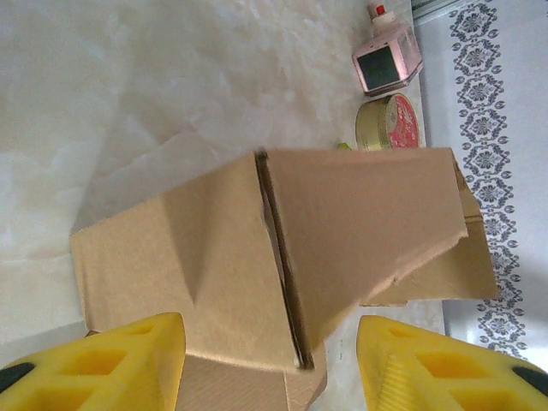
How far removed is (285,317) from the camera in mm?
85

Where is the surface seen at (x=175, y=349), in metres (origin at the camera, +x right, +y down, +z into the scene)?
(-0.024, 0.036, 0.086)

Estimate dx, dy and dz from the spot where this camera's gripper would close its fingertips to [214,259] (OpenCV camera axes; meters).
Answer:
(-0.017, -0.019, 0.008)

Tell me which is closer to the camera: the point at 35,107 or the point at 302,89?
the point at 35,107

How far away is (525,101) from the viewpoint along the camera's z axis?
54.0 centimetres

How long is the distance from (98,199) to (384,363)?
17.6 cm

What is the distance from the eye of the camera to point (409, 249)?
133 millimetres

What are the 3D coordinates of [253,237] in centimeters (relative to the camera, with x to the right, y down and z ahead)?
(-0.4, 0.8, 9.0)

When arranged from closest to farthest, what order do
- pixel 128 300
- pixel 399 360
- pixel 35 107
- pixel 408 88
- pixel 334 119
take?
1. pixel 399 360
2. pixel 128 300
3. pixel 35 107
4. pixel 334 119
5. pixel 408 88

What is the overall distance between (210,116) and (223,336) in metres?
0.19

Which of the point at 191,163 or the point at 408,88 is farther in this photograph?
the point at 408,88

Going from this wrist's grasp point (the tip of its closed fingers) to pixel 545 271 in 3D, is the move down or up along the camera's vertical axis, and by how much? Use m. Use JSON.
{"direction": "down", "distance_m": 0.069}

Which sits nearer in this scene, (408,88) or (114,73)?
(114,73)

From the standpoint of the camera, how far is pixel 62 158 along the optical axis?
0.590 ft

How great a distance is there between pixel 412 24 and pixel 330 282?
626 millimetres

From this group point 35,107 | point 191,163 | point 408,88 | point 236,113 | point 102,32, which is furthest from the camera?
point 408,88

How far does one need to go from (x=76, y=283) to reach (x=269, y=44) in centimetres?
24.8

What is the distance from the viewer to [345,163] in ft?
0.37

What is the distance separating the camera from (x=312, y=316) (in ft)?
0.29

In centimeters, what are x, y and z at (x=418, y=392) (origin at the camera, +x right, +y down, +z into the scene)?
(2.6, 3.2, 5.8)

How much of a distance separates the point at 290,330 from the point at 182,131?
18.4 cm

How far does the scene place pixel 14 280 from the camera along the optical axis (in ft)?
0.53

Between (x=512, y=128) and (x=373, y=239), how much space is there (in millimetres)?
592

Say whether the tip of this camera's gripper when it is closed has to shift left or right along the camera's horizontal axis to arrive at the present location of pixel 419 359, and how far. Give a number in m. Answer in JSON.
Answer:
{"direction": "right", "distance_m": 0.030}

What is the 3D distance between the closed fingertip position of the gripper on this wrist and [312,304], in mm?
15

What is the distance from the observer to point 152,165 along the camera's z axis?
0.713 ft

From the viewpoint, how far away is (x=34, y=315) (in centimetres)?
16.7
